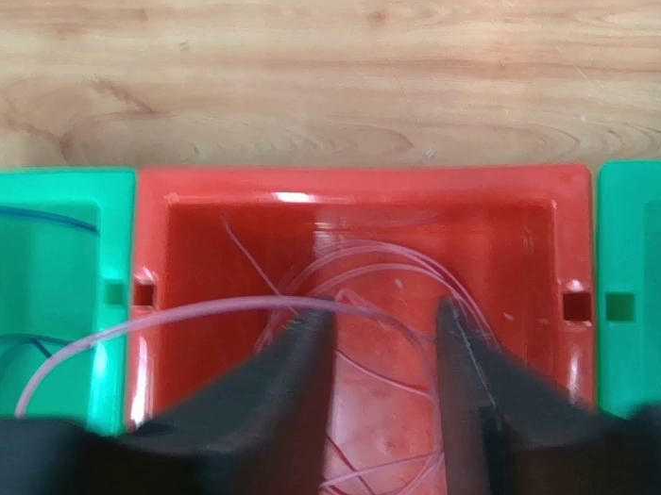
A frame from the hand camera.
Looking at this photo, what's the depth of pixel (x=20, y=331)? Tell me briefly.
From where the picture was taken, pixel (x=20, y=331) is about 26.7 cm away.

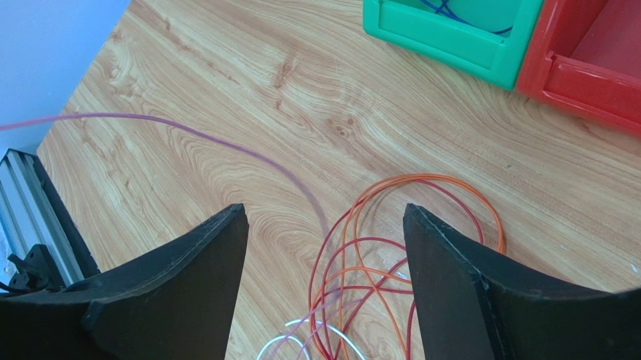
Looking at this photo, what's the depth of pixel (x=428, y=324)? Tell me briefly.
From where the picture was taken, pixel (x=428, y=324) is about 11.4 cm away.

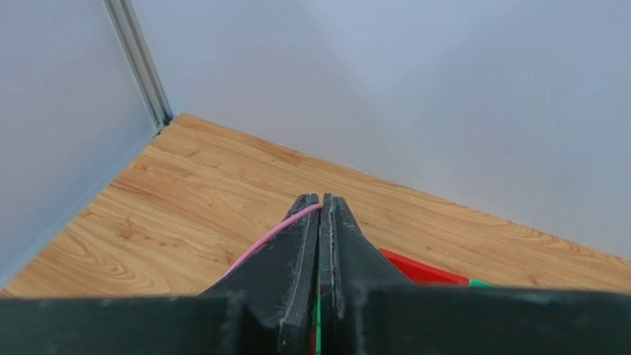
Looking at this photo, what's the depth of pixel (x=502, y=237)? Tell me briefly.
From where the picture was taken, pixel (x=502, y=237) is about 75.8 cm away.

